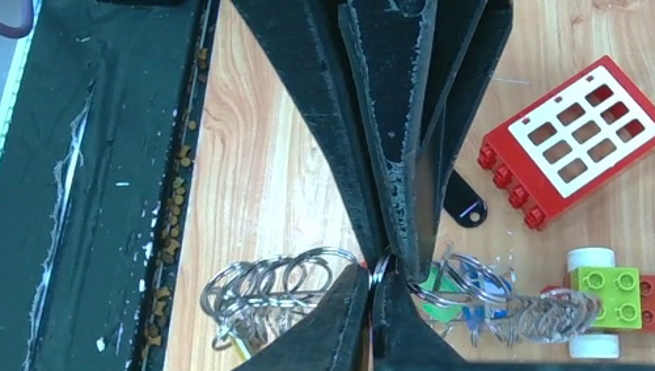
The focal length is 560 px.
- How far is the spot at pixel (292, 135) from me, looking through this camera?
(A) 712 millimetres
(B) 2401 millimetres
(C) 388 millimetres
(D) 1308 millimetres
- C
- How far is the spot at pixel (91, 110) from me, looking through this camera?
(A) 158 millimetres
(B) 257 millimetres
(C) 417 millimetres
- C
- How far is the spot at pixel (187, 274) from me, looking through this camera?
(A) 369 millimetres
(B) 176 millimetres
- A
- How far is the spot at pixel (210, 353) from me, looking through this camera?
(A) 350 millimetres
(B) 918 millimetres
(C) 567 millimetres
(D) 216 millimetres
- A
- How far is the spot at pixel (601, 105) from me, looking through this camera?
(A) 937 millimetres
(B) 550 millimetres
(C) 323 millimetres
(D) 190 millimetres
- C
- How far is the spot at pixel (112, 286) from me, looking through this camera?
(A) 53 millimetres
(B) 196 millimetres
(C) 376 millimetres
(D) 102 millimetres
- C
